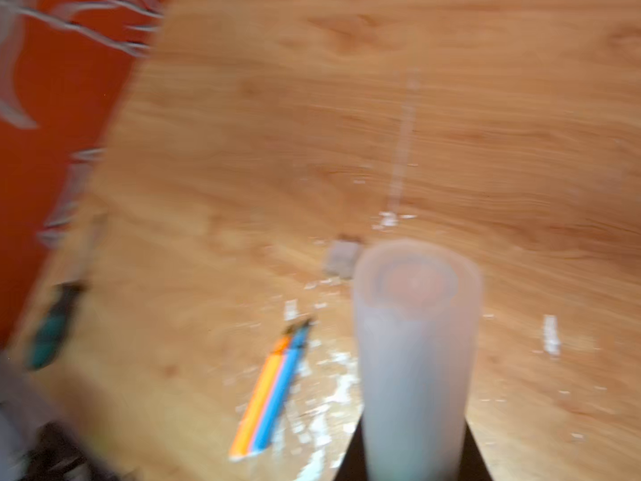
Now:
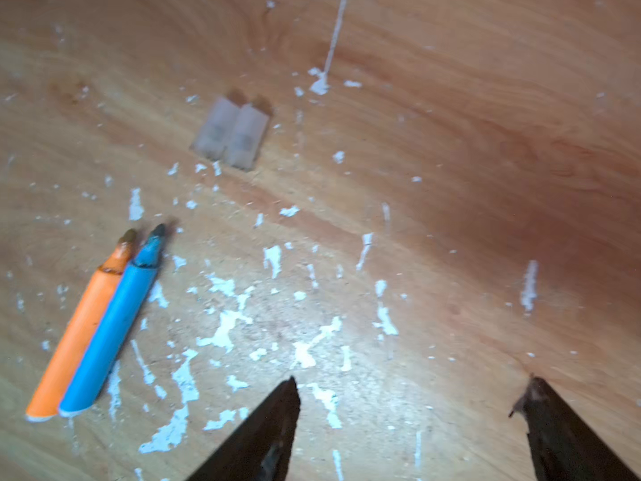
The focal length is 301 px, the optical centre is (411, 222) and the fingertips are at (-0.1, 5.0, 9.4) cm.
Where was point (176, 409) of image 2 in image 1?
[313, 453]
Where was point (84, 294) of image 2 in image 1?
[262, 371]
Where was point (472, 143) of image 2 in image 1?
[489, 238]
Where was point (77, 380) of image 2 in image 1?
[257, 430]
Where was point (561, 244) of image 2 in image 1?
[568, 299]
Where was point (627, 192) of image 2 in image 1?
[612, 253]
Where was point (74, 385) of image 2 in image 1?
[255, 433]
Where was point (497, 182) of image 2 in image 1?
[511, 261]
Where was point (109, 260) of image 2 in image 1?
[277, 346]
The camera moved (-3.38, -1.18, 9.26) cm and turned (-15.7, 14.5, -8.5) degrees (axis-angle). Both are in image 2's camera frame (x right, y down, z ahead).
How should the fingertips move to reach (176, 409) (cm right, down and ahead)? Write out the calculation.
Same point in image 1: (313, 453)
Lens distortion: small, but non-square pixels can throw off triangulation
Depth ≈ 19.3 cm
Right of the camera ≈ -15.1 cm
Down from the camera ≈ 11.3 cm
From the fingertips = (right, down, depth) − fingertips = (-15.1, 11.3, 19.3) − (-0.1, 5.0, 9.4) = (-15.0, 6.3, 9.9) cm
Between the fingers? no
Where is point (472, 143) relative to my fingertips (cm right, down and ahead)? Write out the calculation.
Same point in image 1: (489, 238)
Lens distortion: small
Corrected for the turn = (489, 238) rotated by (15.7, -14.5, 8.5) degrees = (415, 161)
Disparity in x = 415 − 472 = -57 px
Pixels from centre = 415 − 411 = 4 px
Depth = (focal length × move right − pixels from centre × move ahead) ÷ disparity = (301 × (-3.38) − 4 × 9.26) ÷ (-57) = (-1017.38 − 37.04) ÷ (-57) = -1054.42 ÷ (-57) = 18.5 cm
Right of the camera ≈ 3.8 cm
Down from the camera ≈ -4.6 cm
From the fingertips = (right, down, depth) − fingertips = (3.8, -4.6, 18.5) − (-0.1, 5.0, 9.4) = (3.9, -9.6, 9.1) cm
Between the fingers? no
